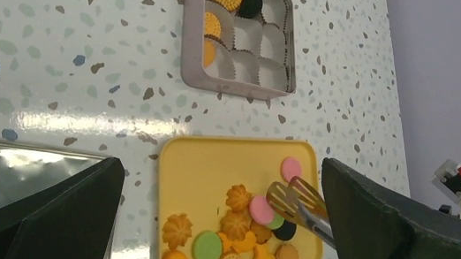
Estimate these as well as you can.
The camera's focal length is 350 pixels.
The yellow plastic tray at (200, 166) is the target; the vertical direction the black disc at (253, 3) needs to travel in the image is down.
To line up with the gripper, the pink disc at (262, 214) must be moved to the left in this image.
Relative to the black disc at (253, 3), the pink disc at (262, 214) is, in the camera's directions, 13 millimeters to the right, 328 millimeters down and 40 millimeters back.
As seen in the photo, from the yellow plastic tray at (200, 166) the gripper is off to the right.
